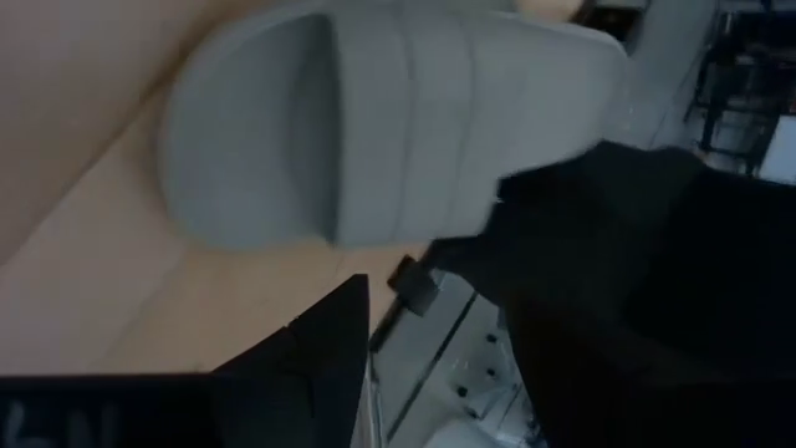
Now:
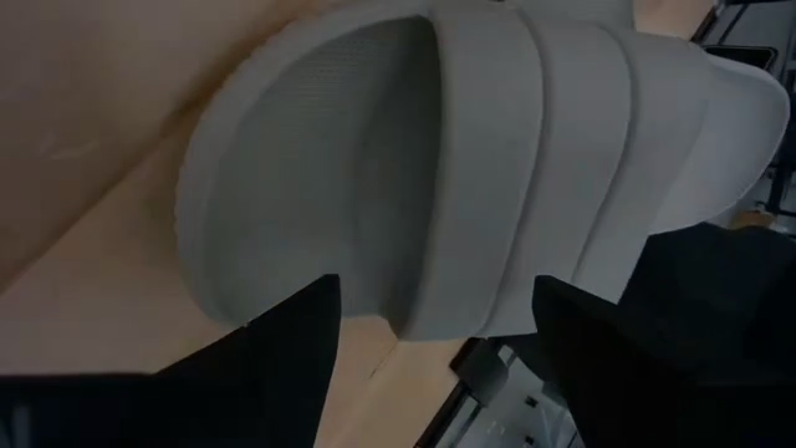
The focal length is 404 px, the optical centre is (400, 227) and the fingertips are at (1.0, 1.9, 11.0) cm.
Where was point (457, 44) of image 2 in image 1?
[347, 36]
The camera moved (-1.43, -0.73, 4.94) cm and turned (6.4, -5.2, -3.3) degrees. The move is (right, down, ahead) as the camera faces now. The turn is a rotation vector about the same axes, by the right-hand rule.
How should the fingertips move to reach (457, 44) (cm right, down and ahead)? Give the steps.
Same point in image 1: (347, 36)
Lens distortion: small
Without the rotation = (347, 36) rotated by (-6.4, 5.2, 3.3) degrees = (395, 88)
Shift in x = 395 - 457 = -62 px
Pixels from centre = 395 - 400 = -5 px
Depth = (focal length · move right - pixels from centre · move ahead) / shift = (404 · (-1.43) - (-5) · 4.94) / (-62) = (-577.72 - (-24.7)) / (-62) = -553.02 / (-62) = 8.9 cm
Right of the camera = (x - centre x) · depth / focal length = (457 - 400) · 8.9 / 404 = 1.3 cm
Down from the camera = (y - centre y) · depth / focal length = (44 - 227) · 8.9 / 404 = -4.0 cm
From the fingertips = (right, down, depth) - fingertips = (1.3, -4.0, 8.9) - (1.0, 1.9, 11.0) = (0.3, -5.9, -2.1) cm
Between the fingers? no
